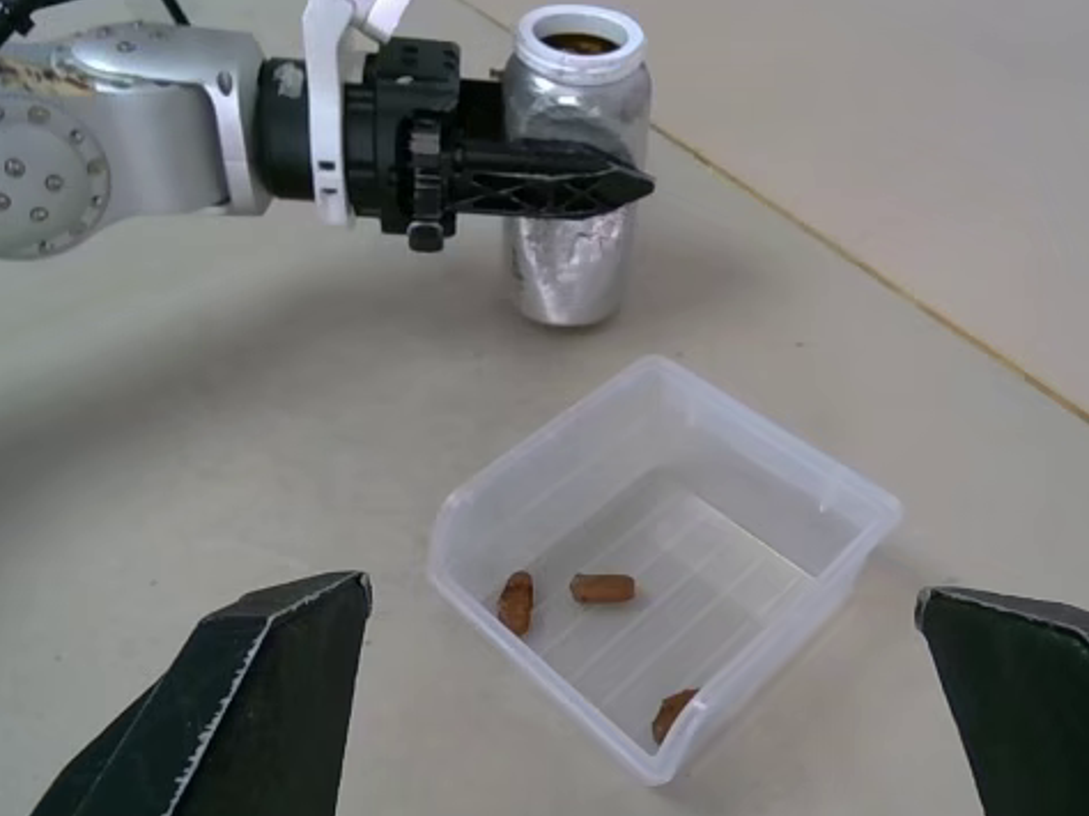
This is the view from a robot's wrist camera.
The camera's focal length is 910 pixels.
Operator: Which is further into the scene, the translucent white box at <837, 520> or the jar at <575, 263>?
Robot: the jar
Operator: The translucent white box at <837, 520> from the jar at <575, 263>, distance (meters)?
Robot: 0.144 meters
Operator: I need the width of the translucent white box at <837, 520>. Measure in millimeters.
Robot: 105 millimeters
